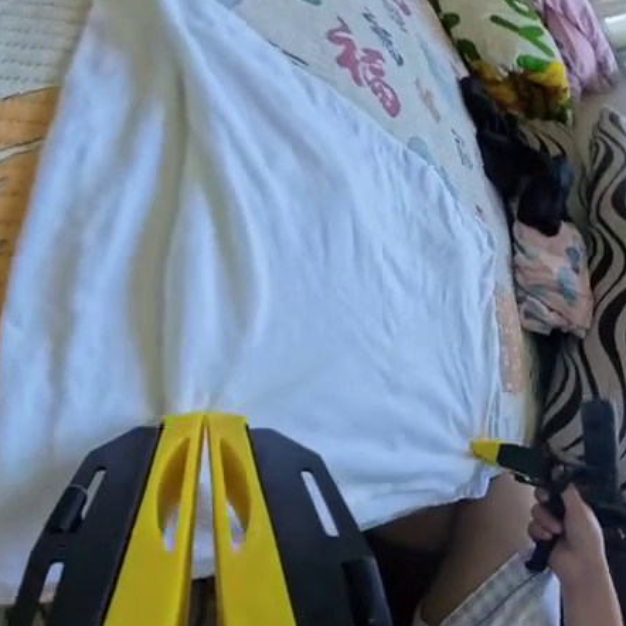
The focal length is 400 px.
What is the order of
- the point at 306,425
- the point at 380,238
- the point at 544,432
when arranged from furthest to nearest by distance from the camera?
the point at 544,432 > the point at 380,238 > the point at 306,425

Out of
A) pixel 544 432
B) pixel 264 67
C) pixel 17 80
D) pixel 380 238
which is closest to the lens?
pixel 17 80

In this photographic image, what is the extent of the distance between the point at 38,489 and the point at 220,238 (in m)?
0.19

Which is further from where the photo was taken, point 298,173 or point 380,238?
point 380,238

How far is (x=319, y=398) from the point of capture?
32.0 cm

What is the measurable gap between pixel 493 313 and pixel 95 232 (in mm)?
672

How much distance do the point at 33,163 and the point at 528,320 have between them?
1007 millimetres

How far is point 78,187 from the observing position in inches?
7.68

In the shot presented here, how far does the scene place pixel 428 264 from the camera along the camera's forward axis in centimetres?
52.4

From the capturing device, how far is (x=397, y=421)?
397mm

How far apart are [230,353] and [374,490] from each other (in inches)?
8.20

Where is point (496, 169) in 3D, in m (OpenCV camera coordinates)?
(0.465, -0.367, 0.954)

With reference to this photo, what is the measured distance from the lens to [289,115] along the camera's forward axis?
1.218 ft

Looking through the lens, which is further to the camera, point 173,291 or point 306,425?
point 306,425

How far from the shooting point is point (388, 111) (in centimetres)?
54.4

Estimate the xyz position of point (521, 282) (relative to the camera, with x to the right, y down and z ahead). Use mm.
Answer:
(510, -92, 938)

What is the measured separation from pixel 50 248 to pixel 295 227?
0.680 feet

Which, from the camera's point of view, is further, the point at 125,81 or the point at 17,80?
the point at 125,81

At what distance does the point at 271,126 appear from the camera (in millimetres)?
345

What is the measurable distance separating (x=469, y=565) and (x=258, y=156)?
2.251 ft

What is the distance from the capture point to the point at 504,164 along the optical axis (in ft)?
3.20

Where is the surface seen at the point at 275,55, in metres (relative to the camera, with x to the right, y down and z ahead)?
(-0.023, -0.272, 0.385)

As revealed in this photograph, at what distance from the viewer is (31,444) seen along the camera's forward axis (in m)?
0.14
